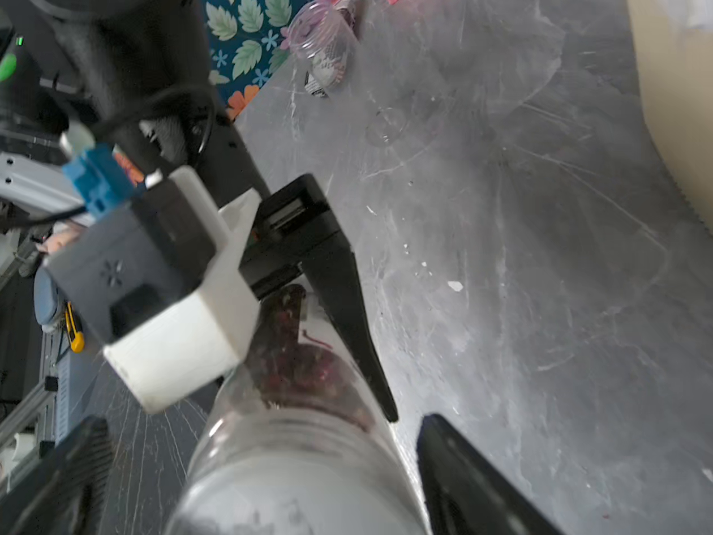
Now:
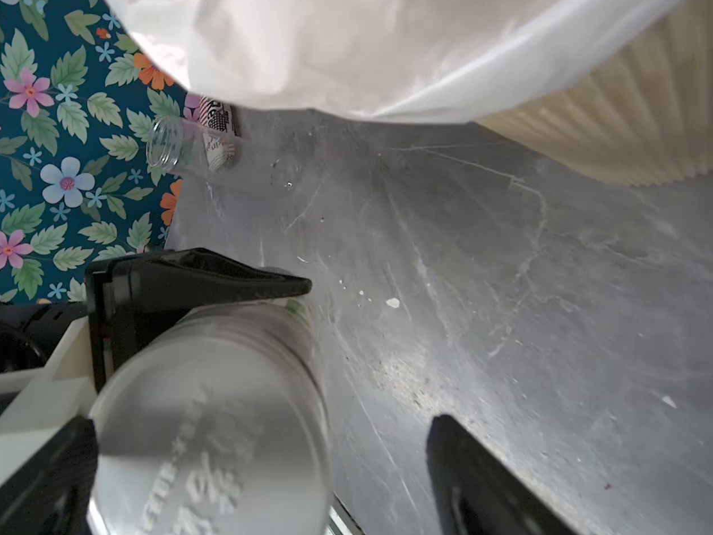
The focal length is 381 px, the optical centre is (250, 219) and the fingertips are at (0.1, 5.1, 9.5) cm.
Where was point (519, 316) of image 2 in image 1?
[587, 348]
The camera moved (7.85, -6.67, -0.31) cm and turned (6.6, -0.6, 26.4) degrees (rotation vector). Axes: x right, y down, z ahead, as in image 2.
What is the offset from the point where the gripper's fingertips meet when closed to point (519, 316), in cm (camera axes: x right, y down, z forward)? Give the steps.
Match in image 1: (587, 348)
Lens distortion: small
Corrected for the turn = (587, 348) rotated by (-6.6, 0.6, -26.4) degrees = (635, 226)
Disparity in x = 635 - 519 = 116 px
Pixels from centre = 635 - 250 = 385 px
Depth = (focal length * move right - pixels from centre * move ahead) / disparity = (381 * 7.85 - 385 * (-0.31)) / 116 = (2990.85 - (-119.35)) / 116 = 3110.2 / 116 = 26.8 cm
Right of the camera ≈ 18.9 cm
Down from the camera ≈ 6.4 cm
Offset = (right, down, depth) - fingertips = (18.9, 6.4, 26.8) - (0.1, 5.1, 9.5) = (18.8, 1.3, 17.3) cm
Between the fingers? no
